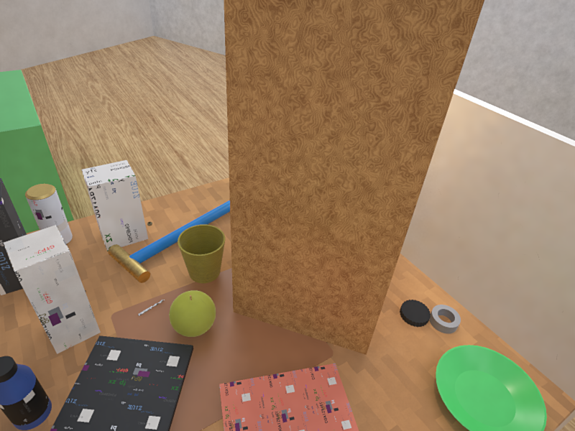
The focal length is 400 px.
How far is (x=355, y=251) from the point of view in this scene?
0.56 meters

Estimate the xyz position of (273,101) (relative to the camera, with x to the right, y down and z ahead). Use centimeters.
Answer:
(-1.7, -13.5, 47.1)

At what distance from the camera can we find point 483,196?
31.26 inches

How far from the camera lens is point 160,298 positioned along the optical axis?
760mm

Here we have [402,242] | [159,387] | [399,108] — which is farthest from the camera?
[159,387]

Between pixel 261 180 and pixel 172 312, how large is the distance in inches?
11.37

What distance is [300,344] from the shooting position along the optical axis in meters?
0.70

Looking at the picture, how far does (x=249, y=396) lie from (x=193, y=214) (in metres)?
0.49

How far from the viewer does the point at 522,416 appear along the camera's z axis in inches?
24.31

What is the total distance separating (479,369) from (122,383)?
0.59 metres

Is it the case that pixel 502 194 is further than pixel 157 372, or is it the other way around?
pixel 502 194

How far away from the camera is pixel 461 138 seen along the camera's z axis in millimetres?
796

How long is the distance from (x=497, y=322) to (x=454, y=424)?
326 millimetres

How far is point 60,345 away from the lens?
0.65 metres

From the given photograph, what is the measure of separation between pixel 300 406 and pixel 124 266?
43.8 centimetres

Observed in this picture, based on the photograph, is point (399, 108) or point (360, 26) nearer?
point (360, 26)

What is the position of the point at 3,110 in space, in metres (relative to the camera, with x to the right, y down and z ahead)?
(-1.192, -0.441, 1.667)

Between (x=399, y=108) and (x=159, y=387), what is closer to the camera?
(x=399, y=108)

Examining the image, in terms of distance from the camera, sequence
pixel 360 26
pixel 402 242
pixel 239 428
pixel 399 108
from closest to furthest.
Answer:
pixel 360 26, pixel 399 108, pixel 402 242, pixel 239 428

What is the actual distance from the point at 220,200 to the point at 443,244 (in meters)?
0.55

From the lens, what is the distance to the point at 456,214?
0.86 metres

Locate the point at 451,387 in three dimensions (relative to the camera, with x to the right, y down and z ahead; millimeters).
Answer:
(268, 281, 650)

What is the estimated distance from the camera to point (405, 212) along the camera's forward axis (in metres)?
0.50
